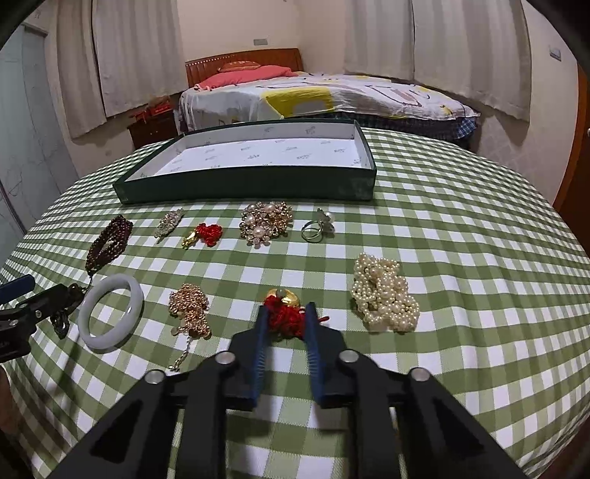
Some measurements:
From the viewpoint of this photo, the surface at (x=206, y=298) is 144 mm away.
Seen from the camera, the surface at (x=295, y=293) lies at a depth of 148 mm.
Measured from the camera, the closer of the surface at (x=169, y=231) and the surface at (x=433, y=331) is the surface at (x=433, y=331).
